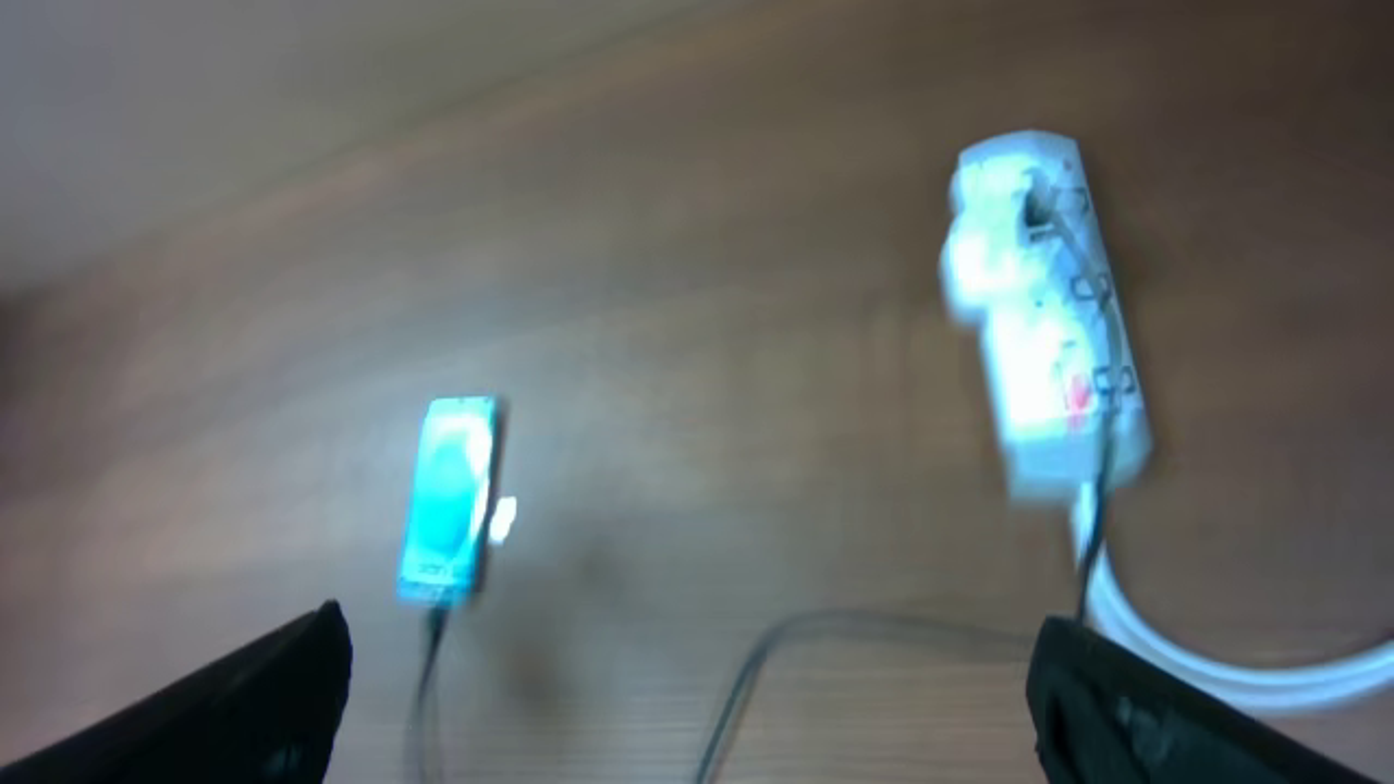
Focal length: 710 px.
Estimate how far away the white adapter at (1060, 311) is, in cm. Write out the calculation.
Actual span ≈ 7.7 cm
Endpoints: (980, 332), (1117, 297)
Span in pixels = √((1117 − 980)² + (332 − 297)²) = 141 px
Distance = focal length × actual span ÷ span in pixels = 710 × 7.7 ÷ 141 = 38.8 cm
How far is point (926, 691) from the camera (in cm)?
38.5
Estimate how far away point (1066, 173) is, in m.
0.42
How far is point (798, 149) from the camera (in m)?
0.51
